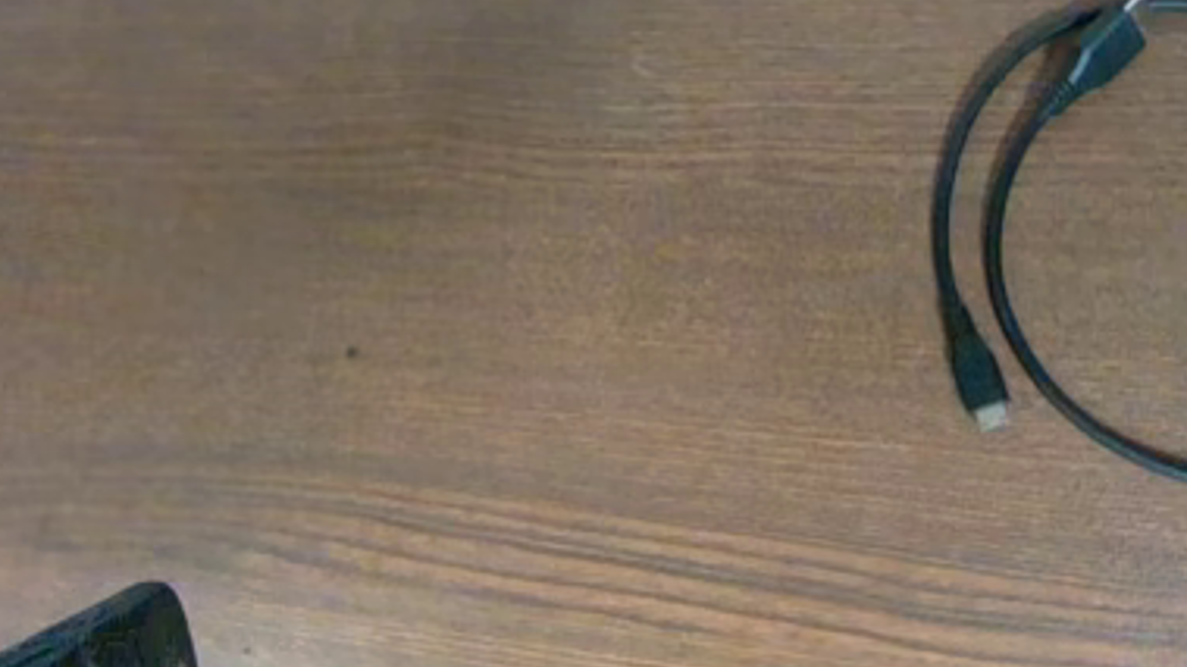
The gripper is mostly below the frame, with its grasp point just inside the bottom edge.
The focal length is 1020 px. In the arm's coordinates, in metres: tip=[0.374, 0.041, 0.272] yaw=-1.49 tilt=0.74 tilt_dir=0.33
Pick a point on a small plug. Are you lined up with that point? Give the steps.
Small plug: pixel (984, 402)
Going straight down, the gripper lands at: (873, 607)
Gap right in the picture ≈ 0.043 m
Gap up in the picture ≈ 0.070 m
Picture right, in the arm's axes = (cos(yaw), sin(yaw)) = (cos(-1.49), sin(-1.49)) = (0.081, -0.997)
Picture up, in the arm's axes = (-sin(yaw), cos(yaw)) = (0.997, 0.081)
Move = gap right × picture right + gap up × picture up = 0.043 × (0.081, -0.997) + 0.070 × (0.997, 0.081) = (0.073, -0.037) m
New position = tip + move = (0.374, 0.041) + (0.073, -0.037) = (0.447, 0.004) m
Distance to move = √(0.073² + (-0.037)²) = 0.082 m
Lined up (within 0.02 m)? 0.082 ≥ 0.02, so no
